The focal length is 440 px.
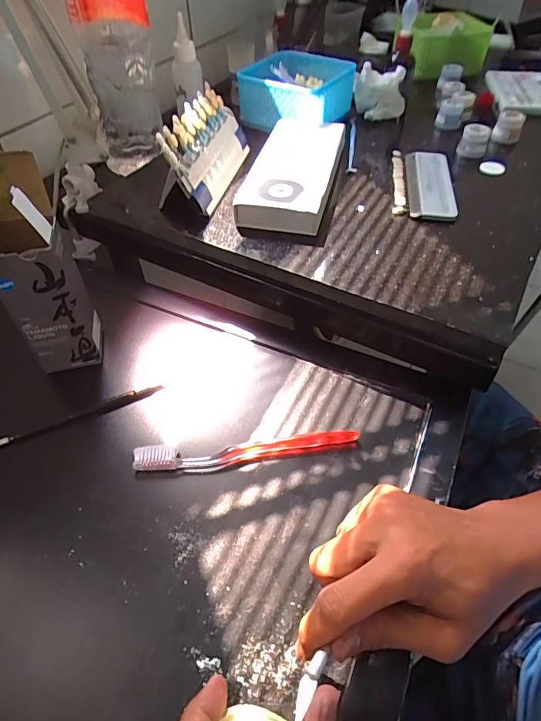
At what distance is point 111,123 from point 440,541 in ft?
1.865

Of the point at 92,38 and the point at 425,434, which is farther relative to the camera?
the point at 92,38

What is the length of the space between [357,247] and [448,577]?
310 mm

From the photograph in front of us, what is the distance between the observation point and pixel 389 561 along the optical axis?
0.245 m

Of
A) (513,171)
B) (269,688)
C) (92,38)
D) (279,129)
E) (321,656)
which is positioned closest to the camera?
(321,656)

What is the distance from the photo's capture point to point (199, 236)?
0.459m

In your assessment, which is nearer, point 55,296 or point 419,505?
point 419,505

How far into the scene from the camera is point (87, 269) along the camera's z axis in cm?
53.5

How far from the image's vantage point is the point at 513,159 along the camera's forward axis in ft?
1.953

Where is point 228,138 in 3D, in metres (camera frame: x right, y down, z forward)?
(-0.051, -0.269, 0.531)

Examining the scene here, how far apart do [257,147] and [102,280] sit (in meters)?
0.285

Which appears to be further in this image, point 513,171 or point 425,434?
point 513,171

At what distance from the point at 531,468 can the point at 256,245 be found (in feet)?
1.321

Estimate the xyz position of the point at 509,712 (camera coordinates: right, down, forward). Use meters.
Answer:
(0.187, 0.276, 0.342)

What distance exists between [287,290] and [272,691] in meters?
0.320

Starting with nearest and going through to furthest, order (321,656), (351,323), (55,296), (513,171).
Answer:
1. (321,656)
2. (55,296)
3. (351,323)
4. (513,171)

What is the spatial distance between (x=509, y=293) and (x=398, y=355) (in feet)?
0.361

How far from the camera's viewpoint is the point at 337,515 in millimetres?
341

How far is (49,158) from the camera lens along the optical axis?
0.559 m

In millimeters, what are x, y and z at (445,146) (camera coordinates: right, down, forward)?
(258, -315, 645)

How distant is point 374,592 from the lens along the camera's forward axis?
9.39 inches

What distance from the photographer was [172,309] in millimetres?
491

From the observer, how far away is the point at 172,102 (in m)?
0.608
